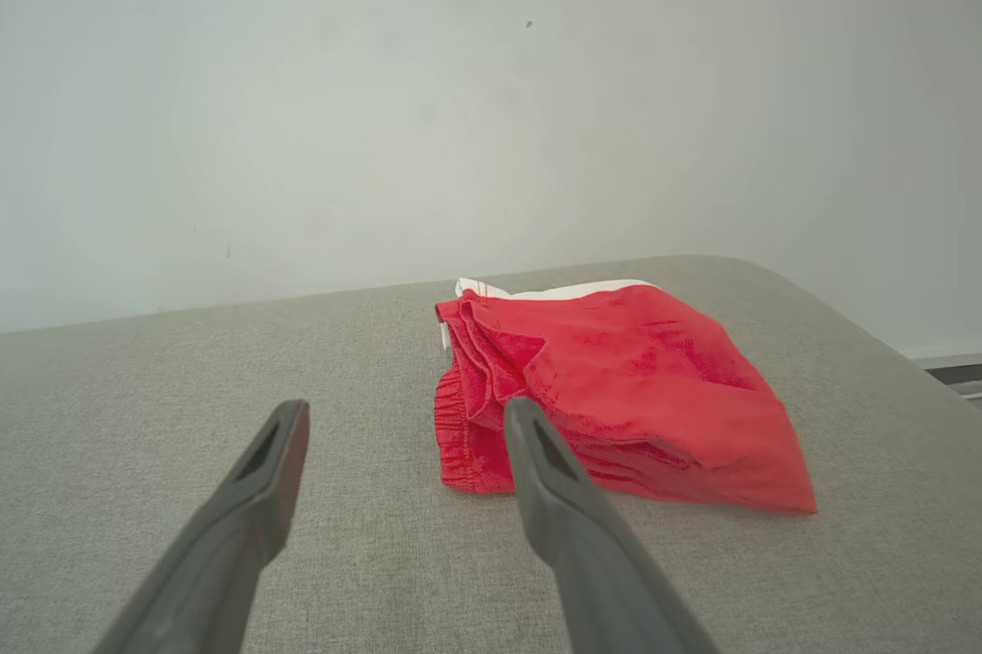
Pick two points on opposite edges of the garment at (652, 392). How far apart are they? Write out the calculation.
Actual size ~ 15.7 cm
Edges: (441, 379), (780, 401)
Size in the image = sqrt((780 - 441)**2 + (401 - 379)**2) = 340 px
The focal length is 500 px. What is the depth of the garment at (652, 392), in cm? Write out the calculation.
Depth = focal length * actual size / size in the image = 500 * 15.7 / 340 = 23.1 cm
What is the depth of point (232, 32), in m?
0.493
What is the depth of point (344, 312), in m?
0.414
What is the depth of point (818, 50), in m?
0.499
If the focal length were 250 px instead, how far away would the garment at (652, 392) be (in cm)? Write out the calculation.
Depth = focal length * actual size / size in the image = 250 * 15.7 / 340 = 11.5 cm
